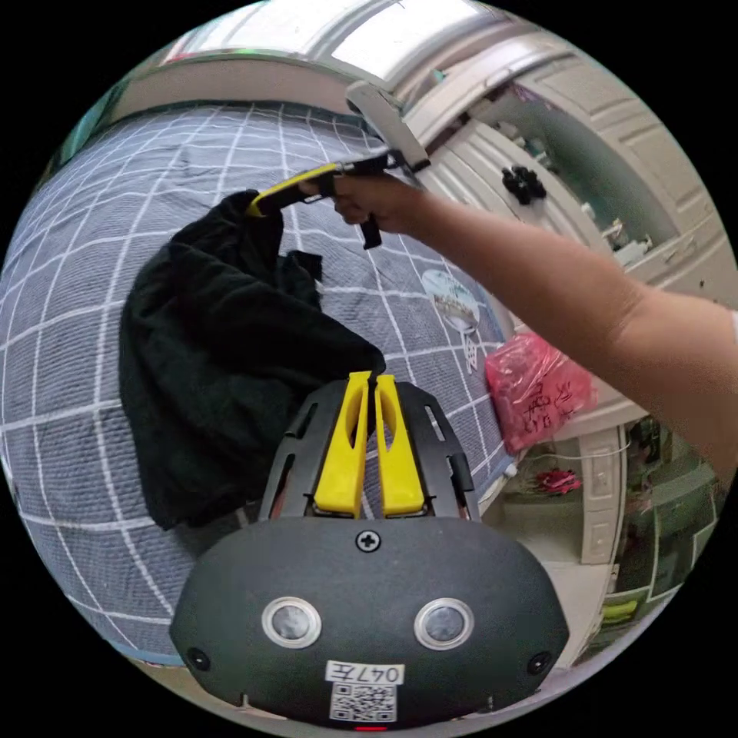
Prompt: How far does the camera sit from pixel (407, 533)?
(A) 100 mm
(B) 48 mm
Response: B

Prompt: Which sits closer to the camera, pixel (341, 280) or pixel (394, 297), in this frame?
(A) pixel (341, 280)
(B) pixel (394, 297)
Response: A

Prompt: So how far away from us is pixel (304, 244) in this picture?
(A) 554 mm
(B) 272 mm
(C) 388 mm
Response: C

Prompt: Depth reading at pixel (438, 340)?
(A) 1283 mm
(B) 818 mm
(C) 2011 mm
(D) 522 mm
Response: D

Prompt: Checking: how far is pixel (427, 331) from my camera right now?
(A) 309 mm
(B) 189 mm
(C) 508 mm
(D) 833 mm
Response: C

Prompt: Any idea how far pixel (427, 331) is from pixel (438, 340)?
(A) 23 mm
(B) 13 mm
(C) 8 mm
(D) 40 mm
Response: D

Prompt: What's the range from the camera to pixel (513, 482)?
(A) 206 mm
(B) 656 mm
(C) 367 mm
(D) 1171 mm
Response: D

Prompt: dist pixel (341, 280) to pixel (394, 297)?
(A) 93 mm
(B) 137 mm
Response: B

